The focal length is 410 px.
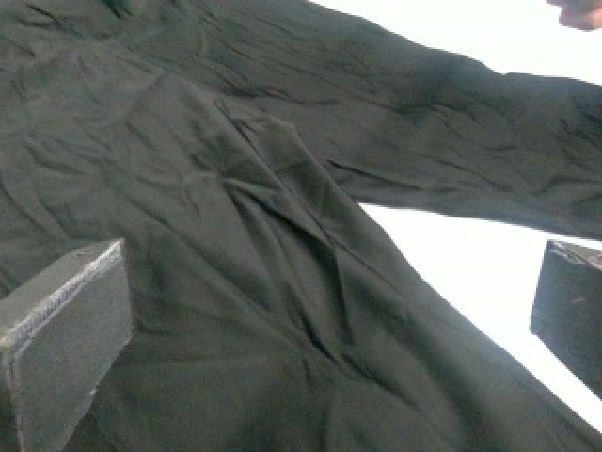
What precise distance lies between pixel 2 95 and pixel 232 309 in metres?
0.19

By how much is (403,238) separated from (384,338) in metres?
0.06

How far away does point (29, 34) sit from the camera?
0.907 feet

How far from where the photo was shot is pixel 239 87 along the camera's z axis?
0.907ft

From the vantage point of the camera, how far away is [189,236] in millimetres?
206

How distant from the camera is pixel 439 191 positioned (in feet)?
0.84

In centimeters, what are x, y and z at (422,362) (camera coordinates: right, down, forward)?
(5.6, 6.3, 18.8)

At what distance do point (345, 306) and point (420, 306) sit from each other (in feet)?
0.13

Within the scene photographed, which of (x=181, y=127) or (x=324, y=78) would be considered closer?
(x=181, y=127)

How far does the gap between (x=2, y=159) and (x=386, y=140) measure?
22.7 cm

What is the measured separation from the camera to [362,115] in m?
0.29

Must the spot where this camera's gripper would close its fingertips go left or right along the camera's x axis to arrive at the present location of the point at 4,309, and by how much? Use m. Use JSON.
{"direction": "left", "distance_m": 0.050}

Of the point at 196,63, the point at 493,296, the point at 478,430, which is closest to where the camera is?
the point at 478,430

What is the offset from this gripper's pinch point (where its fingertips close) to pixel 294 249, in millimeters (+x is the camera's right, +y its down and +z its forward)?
(-12, 5, 99)

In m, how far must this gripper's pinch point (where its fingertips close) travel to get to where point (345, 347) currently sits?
0.09

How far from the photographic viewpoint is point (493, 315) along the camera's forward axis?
211 mm

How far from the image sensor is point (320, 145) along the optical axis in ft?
0.85

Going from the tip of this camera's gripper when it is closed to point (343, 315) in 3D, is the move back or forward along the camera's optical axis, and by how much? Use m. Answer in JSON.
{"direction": "forward", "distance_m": 0.081}

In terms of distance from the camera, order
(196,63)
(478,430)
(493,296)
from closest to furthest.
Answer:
1. (478,430)
2. (493,296)
3. (196,63)

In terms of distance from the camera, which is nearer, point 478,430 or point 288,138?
point 478,430

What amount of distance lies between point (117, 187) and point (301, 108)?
0.13 m

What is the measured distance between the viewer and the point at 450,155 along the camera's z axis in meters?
0.28

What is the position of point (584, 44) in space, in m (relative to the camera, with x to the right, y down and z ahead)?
(0.289, -0.185, 0.417)

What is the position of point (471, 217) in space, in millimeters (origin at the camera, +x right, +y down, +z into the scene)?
(103, -5, 248)

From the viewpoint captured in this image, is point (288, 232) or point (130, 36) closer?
point (288, 232)

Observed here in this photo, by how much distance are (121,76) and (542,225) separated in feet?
0.93

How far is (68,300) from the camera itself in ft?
0.21
